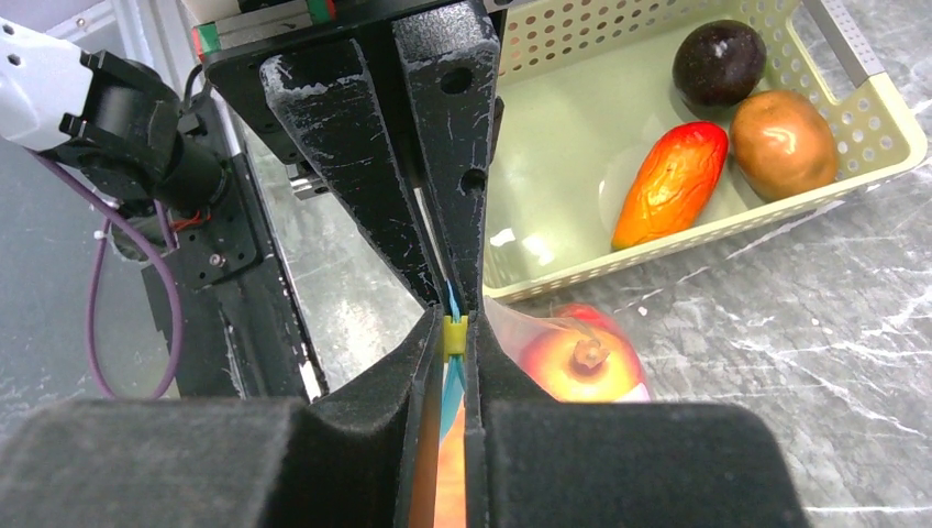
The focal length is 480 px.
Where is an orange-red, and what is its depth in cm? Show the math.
Pixel: (670, 182)
Edge pixels: (636, 172), (705, 207)
Span in pixels = sqrt((705 - 636)^2 + (207 - 172)^2) = 77 px
Actual span ≈ 5.5 cm
Depth = focal length * actual span / span in pixels = 480 * 5.5 / 77 = 34.3 cm
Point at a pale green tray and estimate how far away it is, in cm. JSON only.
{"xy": [879, 110], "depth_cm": 30.2}
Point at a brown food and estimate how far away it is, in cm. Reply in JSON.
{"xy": [783, 143], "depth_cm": 32.5}
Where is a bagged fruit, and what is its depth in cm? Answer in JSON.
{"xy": [577, 363], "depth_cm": 24.4}
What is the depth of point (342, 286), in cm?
41.4
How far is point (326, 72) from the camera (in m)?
0.097
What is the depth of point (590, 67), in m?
0.424
